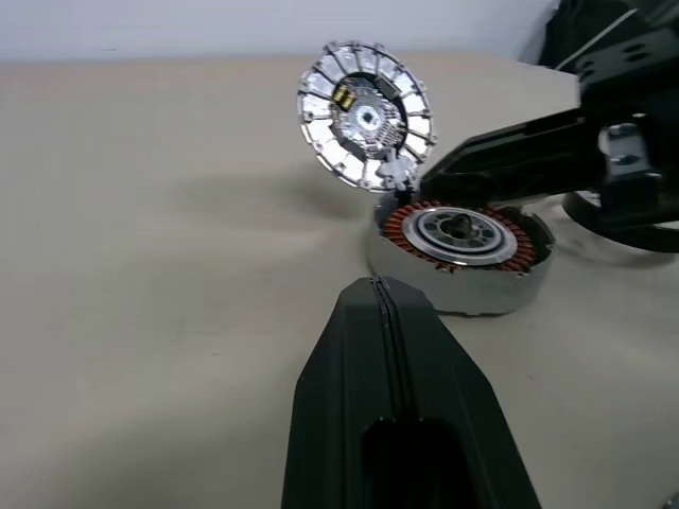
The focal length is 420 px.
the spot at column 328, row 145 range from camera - 22 cm
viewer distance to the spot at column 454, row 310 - 19 cm
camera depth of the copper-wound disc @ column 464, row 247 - 20 cm
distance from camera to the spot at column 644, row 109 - 14 cm
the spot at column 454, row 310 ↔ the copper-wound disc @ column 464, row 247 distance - 3 cm
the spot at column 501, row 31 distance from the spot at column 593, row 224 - 87 cm
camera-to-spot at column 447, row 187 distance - 21 cm
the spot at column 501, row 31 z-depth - 94 cm
